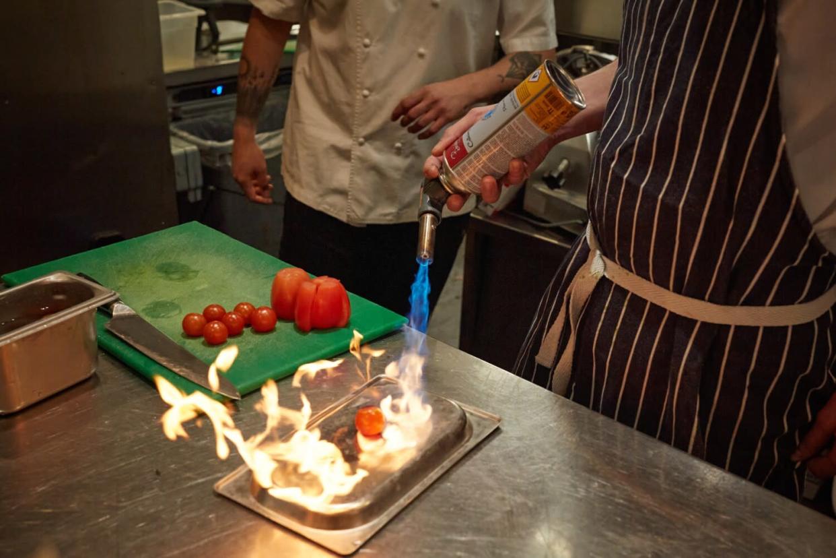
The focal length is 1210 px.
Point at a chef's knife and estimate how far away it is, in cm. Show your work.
Location: (159, 346)
Opposite edges: (79, 274), (239, 398)
Size in pixels = sqrt((239 - 79)^2 + (398 - 274)^2) = 202 px
Real size: about 26.0 cm
Depth = focal length * real size / size in pixels = 1210 * 26.0 / 202 = 155.7 cm
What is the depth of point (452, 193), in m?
1.616
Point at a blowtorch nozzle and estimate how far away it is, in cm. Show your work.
Location: (430, 218)
Opposite edges: (423, 263), (435, 178)
Size in pixels = sqrt((435 - 423)^2 + (263 - 178)^2) = 86 px
Real size: about 11.2 cm
Depth = focal length * real size / size in pixels = 1210 * 11.2 / 86 = 157.6 cm
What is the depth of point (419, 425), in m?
1.430
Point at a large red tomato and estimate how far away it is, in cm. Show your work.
Location: (322, 304)
Opposite edges: (296, 319), (346, 292)
Size in pixels = sqrt((346 - 296)^2 + (319 - 292)^2) = 57 px
Real size: about 7.7 cm
Depth = focal length * real size / size in pixels = 1210 * 7.7 / 57 = 163.5 cm
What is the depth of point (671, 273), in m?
1.492
